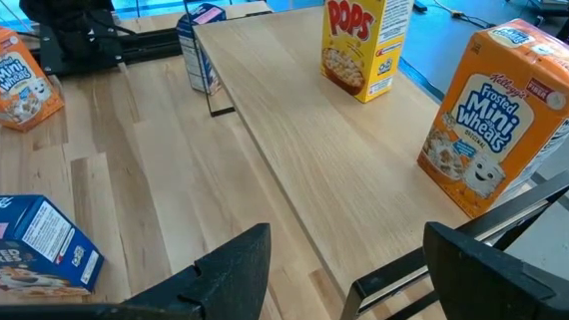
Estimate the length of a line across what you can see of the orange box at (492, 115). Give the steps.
Physical size ≈ 12.5 cm
Endpoints: (433, 178), (561, 43)
Size in pixels = √((561 − 433)² + (178 − 43)²) = 186 px
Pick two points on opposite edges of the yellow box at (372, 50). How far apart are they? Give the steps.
Physical size ≈ 8.1 cm
Endpoints: (323, 48), (401, 52)
Size in pixels = √((401 − 323)² + (52 − 48)²) = 78 px
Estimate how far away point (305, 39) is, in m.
0.415
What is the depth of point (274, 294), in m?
0.351
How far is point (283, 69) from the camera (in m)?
0.369
